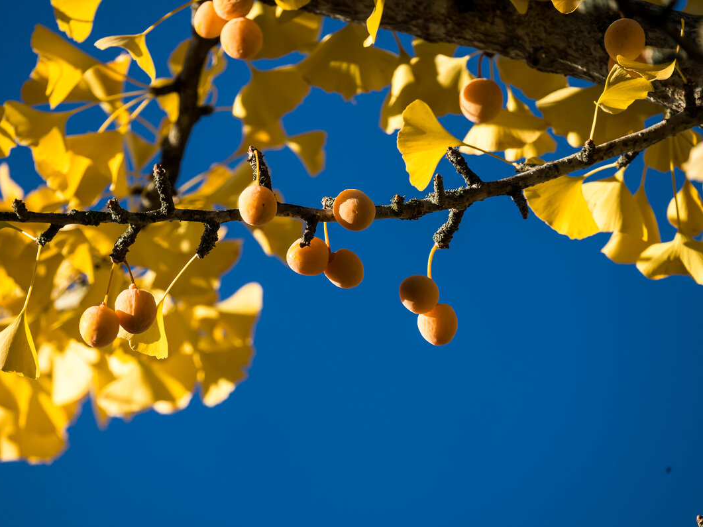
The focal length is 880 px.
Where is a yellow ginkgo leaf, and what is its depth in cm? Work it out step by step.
Location: (14, 343)
Edge pixels: (4, 370), (40, 246)
Size in pixels = √((40 − 4)² + (370 − 246)²) = 129 px
True size ≈ 7.4 cm
Depth = focal length × true size / size in pixels = 880 × 7.4 / 129 = 50.5 cm
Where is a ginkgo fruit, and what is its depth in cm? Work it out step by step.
Location: (135, 309)
Edge pixels: (130, 284), (139, 332)
Size in pixels = √((139 − 130)² + (332 − 284)²) = 49 px
True size ≈ 2.6 cm
Depth = focal length × true size / size in pixels = 880 × 2.6 / 49 = 46.7 cm
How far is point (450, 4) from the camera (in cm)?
58.9
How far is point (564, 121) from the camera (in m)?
0.657
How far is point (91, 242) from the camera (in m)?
0.681
